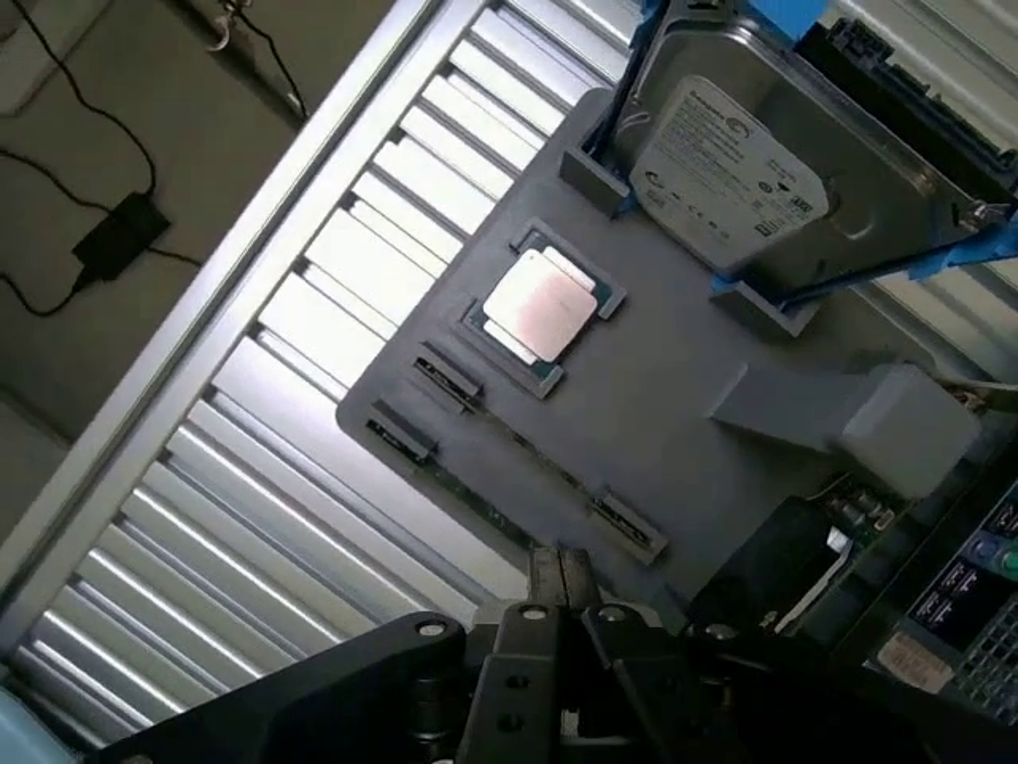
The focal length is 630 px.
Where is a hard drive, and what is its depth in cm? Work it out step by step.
Position in the image: (734, 152)
Edges: (655, 36), (917, 254)
Apparent size = sqrt((917 - 655)^2 + (254 - 36)^2) = 341 px
True size ≈ 9.9 cm
Distance from the camera = focal length * true size / apparent size = 630 * 9.9 / 341 = 18.3 cm
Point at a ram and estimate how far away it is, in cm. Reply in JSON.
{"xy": [562, 475], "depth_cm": 30.3}
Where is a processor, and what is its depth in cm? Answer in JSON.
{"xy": [546, 304], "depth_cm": 28.8}
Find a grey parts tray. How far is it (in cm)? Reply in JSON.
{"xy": [686, 373], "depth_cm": 30.2}
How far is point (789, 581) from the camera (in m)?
0.23
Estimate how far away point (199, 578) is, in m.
0.32
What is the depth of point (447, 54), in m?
0.31
